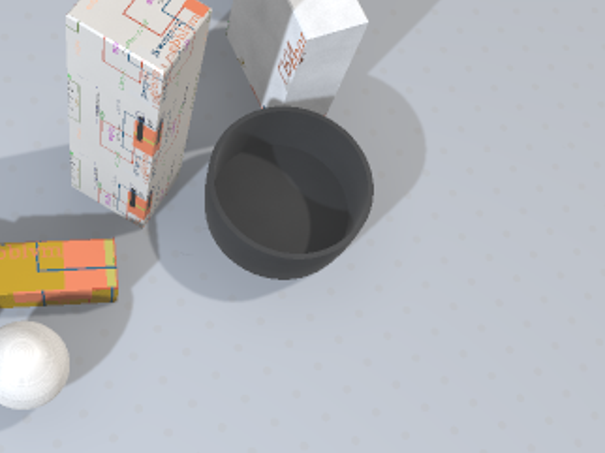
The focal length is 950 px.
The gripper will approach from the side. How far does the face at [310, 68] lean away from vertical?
0°.
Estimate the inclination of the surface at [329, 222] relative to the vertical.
90°.
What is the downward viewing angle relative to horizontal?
63°.
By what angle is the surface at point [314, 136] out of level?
87°.
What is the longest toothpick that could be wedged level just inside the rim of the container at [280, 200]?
3 in.
